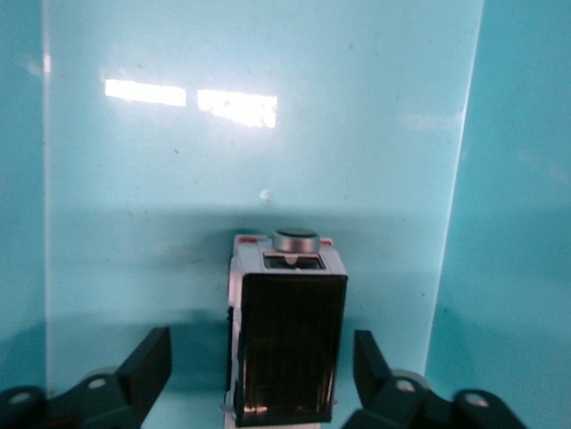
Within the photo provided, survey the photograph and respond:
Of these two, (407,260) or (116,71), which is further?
(407,260)

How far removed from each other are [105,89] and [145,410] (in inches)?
5.62

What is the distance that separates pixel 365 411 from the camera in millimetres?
90

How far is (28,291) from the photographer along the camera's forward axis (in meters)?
0.160

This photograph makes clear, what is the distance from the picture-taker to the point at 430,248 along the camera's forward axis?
209 millimetres

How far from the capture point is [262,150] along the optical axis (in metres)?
0.183

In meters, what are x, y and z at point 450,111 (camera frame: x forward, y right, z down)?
(0.199, 0.094, -0.061)

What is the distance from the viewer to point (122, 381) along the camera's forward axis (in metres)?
0.114

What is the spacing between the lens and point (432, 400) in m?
0.106

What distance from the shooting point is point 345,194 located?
195mm

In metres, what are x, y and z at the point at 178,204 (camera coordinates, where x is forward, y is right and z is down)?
(0.179, -0.057, -0.006)

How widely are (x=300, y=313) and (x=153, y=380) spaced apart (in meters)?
0.062

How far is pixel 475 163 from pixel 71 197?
0.213 m

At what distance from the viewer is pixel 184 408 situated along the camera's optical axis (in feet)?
0.642

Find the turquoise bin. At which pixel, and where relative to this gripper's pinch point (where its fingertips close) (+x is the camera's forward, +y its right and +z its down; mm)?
(500, 180), offset (8, 117, -78)

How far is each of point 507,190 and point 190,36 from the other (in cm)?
17.3
